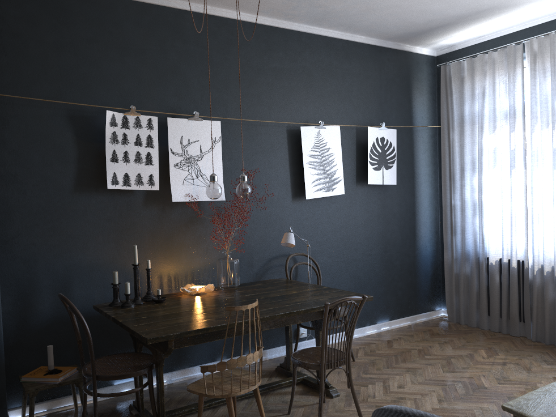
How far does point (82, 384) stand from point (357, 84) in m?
3.64

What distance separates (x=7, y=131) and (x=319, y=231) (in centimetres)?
274

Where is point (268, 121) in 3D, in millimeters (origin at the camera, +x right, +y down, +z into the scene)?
(-83, -747, 4333)

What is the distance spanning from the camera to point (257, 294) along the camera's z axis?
3636mm

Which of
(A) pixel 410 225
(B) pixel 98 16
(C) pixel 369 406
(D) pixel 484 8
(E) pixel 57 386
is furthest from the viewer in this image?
(A) pixel 410 225

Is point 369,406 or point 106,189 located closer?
point 369,406

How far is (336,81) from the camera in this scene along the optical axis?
4902 millimetres

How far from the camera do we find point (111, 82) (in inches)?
146

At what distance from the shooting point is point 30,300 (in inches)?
134

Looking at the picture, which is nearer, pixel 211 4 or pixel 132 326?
pixel 132 326

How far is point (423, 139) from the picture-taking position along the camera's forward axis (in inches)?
220

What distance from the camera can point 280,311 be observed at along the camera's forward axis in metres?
3.07

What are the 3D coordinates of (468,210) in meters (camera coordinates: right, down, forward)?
(1.99, 0.02, 5.26)

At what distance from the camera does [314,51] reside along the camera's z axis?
15.6ft

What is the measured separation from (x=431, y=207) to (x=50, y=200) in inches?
156

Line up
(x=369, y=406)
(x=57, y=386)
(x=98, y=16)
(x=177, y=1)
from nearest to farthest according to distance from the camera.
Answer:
(x=57, y=386) < (x=369, y=406) < (x=98, y=16) < (x=177, y=1)

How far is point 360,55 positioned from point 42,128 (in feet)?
10.2

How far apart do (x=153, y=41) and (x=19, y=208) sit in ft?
5.22

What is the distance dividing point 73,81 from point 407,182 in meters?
3.48

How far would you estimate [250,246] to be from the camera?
436 cm

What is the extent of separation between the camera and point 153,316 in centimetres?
305

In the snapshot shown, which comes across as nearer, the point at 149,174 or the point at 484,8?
the point at 149,174

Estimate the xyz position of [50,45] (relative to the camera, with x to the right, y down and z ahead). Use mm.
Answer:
(-1572, -1124, 3474)
